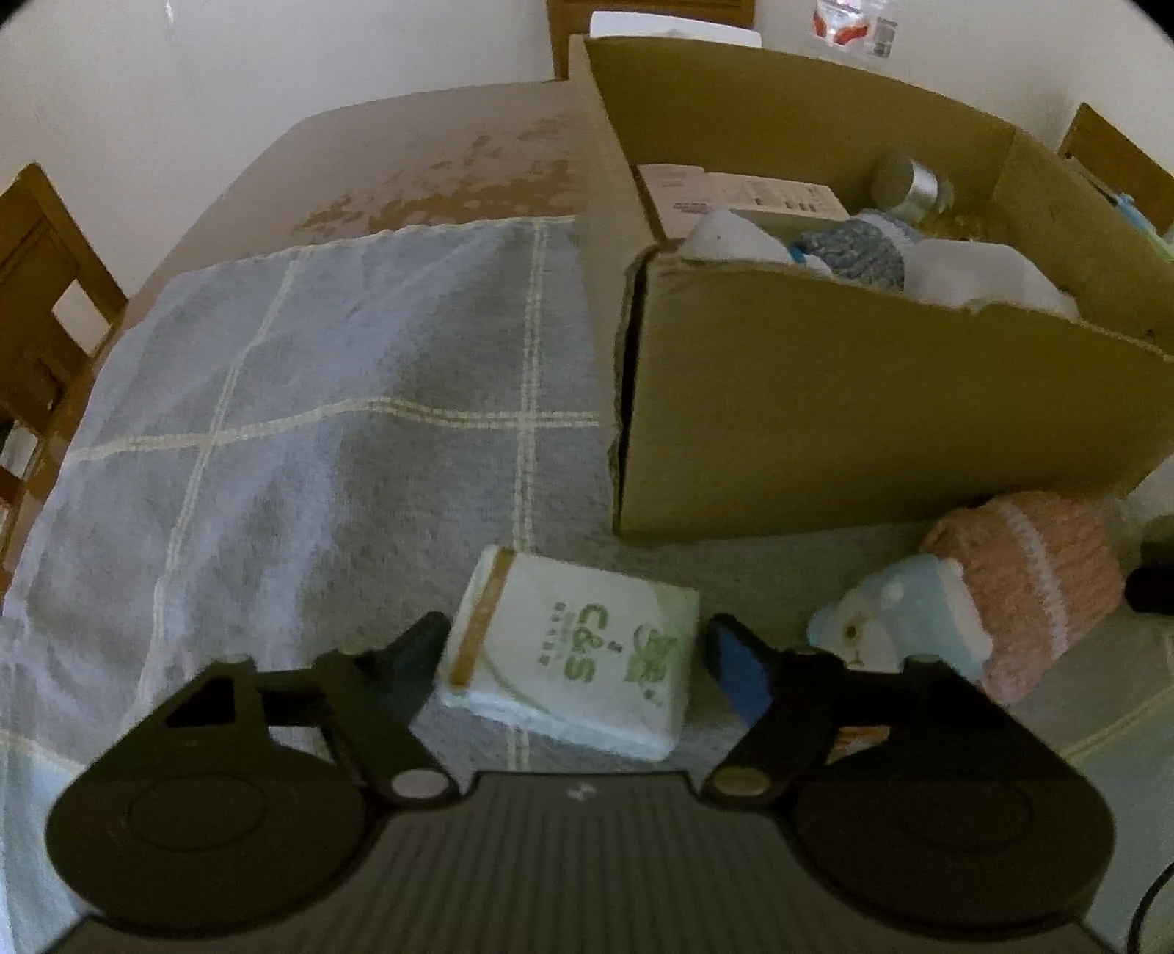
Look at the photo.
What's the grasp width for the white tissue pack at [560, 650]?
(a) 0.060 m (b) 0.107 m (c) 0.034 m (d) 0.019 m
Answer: a
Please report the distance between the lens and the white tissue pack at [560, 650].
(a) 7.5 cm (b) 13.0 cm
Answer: b
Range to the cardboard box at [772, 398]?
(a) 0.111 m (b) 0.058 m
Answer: a
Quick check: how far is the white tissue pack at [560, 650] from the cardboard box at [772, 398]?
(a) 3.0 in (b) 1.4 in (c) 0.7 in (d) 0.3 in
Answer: a
